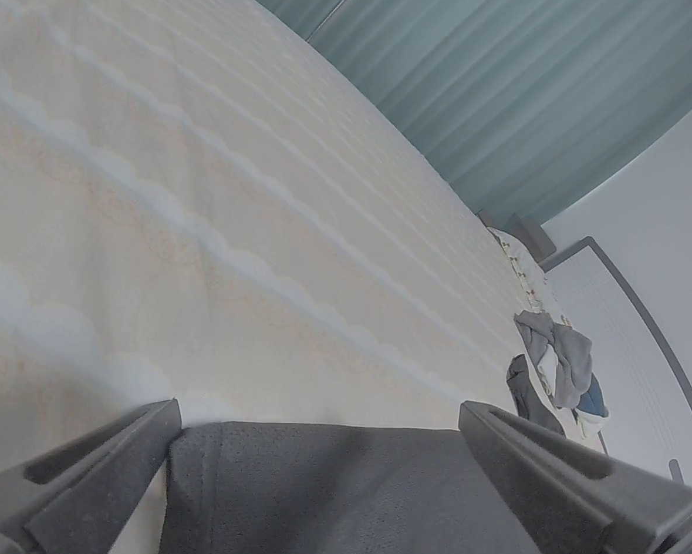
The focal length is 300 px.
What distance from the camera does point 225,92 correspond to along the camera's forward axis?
0.239 metres

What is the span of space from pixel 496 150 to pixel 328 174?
4.833ft

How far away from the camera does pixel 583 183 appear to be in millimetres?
1541

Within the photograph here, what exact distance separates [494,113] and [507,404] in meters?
1.417

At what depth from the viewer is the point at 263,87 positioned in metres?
0.316

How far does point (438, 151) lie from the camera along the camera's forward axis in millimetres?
1417

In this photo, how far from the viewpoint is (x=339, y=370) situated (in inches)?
6.47

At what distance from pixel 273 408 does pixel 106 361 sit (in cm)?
6.8

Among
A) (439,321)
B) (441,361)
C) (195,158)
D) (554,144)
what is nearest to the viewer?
(195,158)

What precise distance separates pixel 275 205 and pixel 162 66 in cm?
15.6

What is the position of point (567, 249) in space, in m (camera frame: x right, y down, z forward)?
(1.399, -0.154, 1.692)

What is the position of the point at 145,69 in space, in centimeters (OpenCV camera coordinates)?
(-14.7, -15.5, 16.8)

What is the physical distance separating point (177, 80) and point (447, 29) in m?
1.334

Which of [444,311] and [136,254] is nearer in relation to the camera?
[136,254]

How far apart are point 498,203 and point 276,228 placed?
1.796 m

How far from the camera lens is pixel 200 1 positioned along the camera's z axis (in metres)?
0.358

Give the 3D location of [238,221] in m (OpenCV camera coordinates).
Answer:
(-0.061, -0.031, 0.165)

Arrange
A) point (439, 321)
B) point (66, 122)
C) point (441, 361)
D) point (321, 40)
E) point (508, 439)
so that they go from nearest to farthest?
point (508, 439), point (66, 122), point (441, 361), point (439, 321), point (321, 40)

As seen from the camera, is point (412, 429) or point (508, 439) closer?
point (508, 439)

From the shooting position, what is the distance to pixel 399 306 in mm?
262

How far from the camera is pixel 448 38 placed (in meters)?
1.050

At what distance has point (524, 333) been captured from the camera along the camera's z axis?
0.654 meters

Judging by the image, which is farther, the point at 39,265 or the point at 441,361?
the point at 441,361
